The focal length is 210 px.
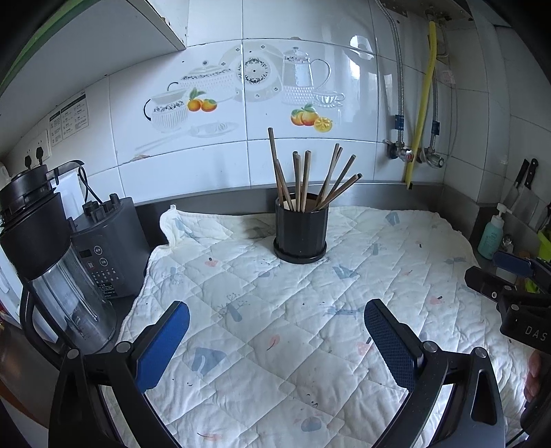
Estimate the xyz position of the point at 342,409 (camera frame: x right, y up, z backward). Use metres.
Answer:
(0.077, -0.197, -0.176)

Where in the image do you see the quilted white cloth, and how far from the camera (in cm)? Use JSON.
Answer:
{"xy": [275, 327], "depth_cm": 29.0}

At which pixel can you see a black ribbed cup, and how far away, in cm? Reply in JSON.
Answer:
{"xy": [300, 228], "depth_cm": 38.2}

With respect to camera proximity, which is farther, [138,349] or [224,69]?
[224,69]

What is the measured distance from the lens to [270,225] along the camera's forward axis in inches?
19.90

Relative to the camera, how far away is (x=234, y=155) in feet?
1.456

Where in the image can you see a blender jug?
(51, 261)

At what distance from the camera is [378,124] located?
1.452ft

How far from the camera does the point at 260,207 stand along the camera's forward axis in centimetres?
49.2

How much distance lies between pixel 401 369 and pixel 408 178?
2.001 ft

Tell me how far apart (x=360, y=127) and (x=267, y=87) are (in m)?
0.245

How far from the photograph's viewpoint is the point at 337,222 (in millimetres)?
516

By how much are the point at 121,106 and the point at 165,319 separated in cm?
51.9

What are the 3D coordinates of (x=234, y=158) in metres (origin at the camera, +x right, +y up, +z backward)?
(-0.094, 0.183, -0.447)

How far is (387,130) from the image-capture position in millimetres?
451

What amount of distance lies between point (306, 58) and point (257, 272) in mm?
480

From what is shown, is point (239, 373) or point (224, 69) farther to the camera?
point (224, 69)

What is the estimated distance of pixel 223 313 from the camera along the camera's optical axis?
12.29 inches

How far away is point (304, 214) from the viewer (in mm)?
365

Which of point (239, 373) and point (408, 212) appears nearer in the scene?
point (239, 373)
